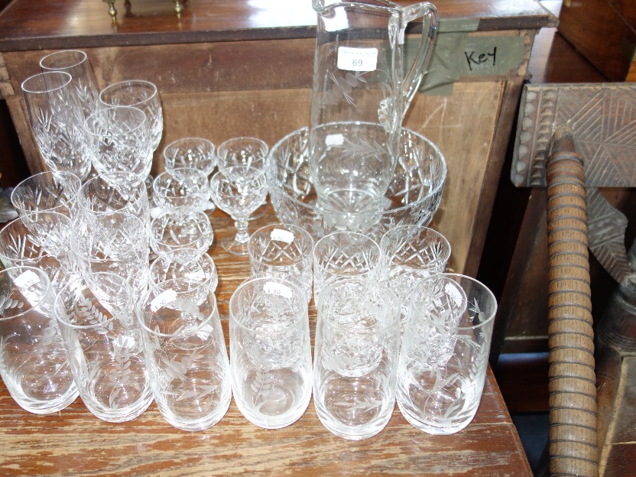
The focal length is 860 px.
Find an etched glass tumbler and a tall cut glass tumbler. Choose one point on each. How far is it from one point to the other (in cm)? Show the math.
Etched glass tumbler: pixel (355, 356), depth ≈ 73.7 cm
Tall cut glass tumbler: pixel (446, 353), depth ≈ 73.8 cm
Gap across the image ≈ 7.8 cm
Depth gap = 73.8 - 73.7 = 0.1 cm
Total distance = √(gap across the image² + depth gap²) = √(7.8² + 0.1²) = 7.8 cm
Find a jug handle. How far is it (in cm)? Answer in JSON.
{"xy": [423, 48], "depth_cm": 85.7}
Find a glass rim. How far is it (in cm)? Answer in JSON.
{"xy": [332, 213], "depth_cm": 81.7}
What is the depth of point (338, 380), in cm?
75.0
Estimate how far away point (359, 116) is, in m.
0.873
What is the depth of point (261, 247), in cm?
85.3
